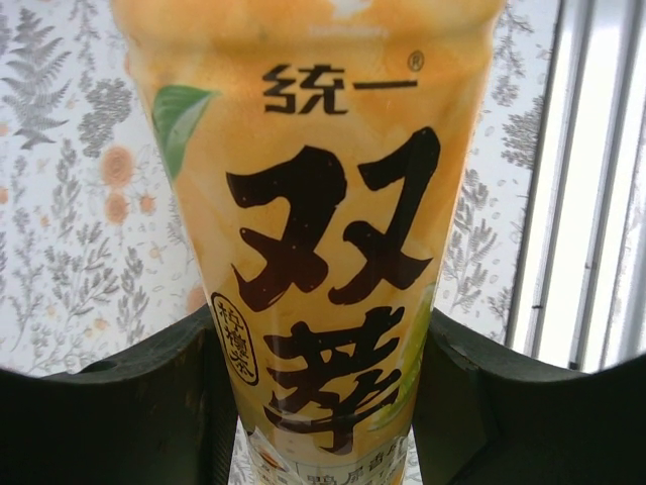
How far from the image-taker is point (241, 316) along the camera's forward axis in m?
0.074

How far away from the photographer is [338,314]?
6.7 centimetres

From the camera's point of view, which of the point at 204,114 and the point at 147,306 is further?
the point at 147,306

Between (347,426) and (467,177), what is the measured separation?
259 mm

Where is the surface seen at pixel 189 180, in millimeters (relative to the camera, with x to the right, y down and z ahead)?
(-20, -10, 61)

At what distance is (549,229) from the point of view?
289 mm

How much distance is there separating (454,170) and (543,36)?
0.303 m

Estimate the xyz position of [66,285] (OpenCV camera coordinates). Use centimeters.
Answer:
(-27.0, 4.5, 41.9)

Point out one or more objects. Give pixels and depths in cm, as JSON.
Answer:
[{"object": "label", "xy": [323, 243], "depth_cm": 5.9}]

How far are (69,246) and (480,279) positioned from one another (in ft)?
1.336

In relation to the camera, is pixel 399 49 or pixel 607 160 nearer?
pixel 399 49

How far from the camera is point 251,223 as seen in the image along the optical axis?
0.193ft

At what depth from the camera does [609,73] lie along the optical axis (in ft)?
0.909

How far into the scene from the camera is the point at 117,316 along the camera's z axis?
0.399 m

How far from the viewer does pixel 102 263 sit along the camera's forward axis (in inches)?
15.92

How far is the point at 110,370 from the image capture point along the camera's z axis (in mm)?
70

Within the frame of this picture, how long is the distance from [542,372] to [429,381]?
1.17 inches

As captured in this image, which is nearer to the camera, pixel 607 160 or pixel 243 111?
pixel 243 111
